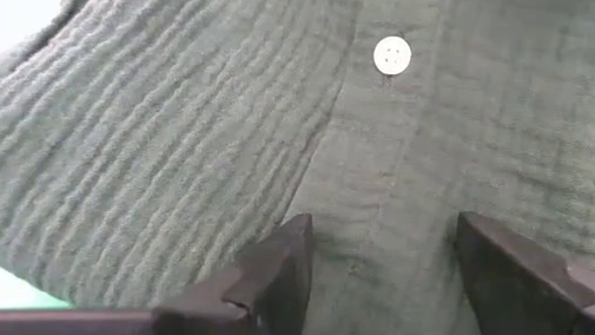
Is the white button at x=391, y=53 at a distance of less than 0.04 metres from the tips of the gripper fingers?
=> no
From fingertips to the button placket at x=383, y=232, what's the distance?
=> 0.7 centimetres
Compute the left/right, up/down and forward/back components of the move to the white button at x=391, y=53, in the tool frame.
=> right: 0.3 centimetres, up: 4.9 centimetres, forward: 2.6 centimetres
